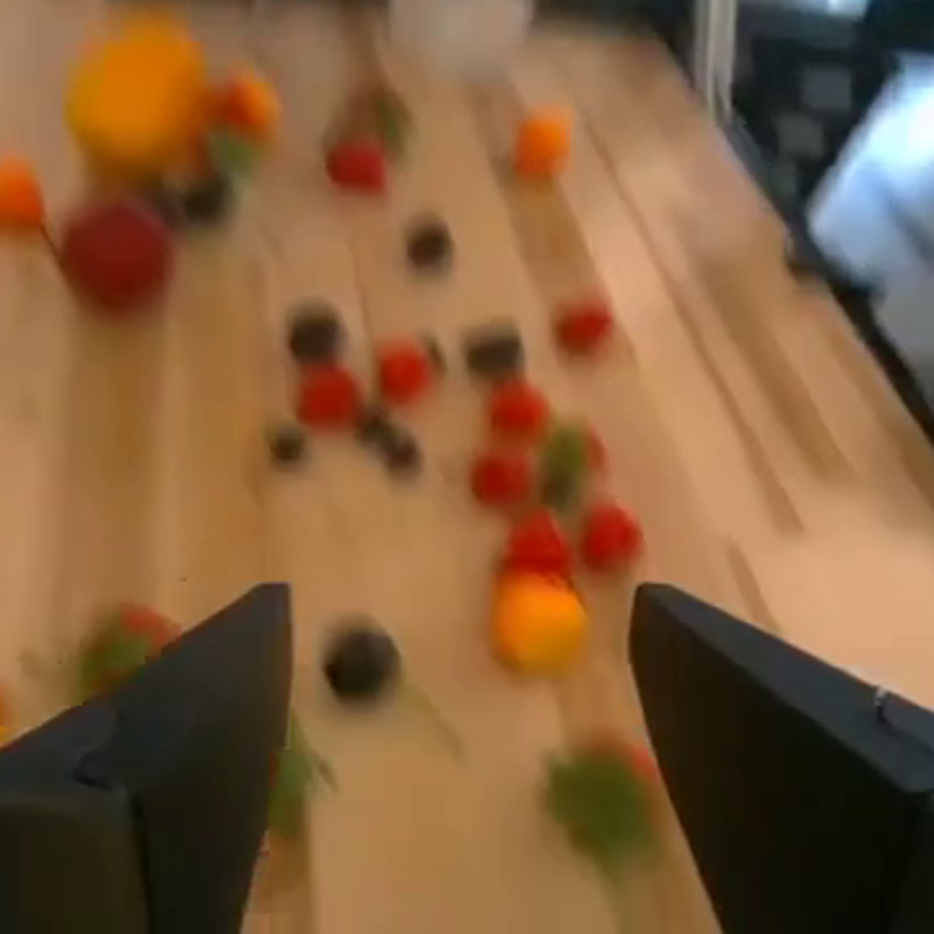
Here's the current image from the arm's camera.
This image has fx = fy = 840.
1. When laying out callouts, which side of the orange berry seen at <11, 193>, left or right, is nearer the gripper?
right
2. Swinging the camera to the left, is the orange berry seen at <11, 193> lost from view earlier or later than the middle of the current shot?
later
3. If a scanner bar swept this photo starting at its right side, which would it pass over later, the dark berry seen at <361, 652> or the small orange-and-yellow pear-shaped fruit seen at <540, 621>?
the dark berry
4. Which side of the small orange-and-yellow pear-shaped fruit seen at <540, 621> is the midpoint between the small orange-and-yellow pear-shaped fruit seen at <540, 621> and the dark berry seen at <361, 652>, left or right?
left
